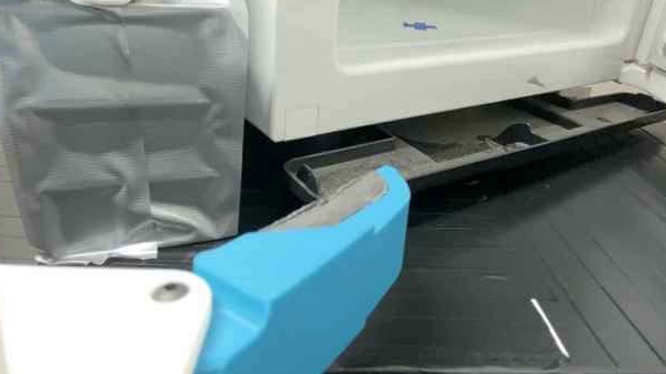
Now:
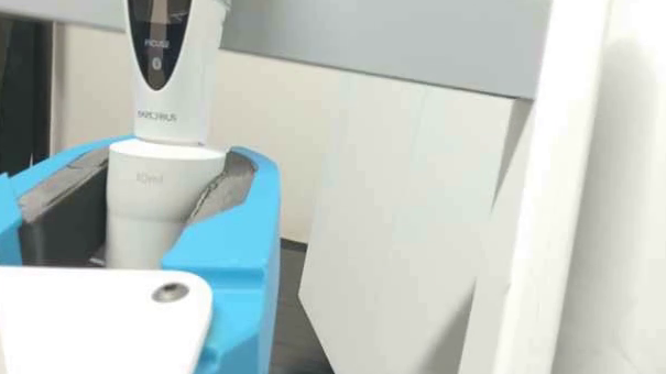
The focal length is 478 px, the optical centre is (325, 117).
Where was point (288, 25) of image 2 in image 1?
out of view
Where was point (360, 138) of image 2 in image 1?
out of view
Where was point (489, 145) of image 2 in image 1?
out of view
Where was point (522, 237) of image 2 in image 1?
out of view
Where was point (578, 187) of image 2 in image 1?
out of view
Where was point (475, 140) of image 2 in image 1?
out of view
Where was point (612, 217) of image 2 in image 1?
out of view
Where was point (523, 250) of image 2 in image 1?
out of view
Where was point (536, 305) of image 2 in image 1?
out of view
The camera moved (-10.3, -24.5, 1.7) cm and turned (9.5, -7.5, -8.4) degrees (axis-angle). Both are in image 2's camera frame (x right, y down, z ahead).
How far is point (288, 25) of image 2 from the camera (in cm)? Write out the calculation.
In image 1: out of view, so can't triangulate
Depth by eye ≈ 18.5 cm
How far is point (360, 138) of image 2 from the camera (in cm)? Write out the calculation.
In image 1: out of view, so can't triangulate
Depth by eye ≈ 42.1 cm
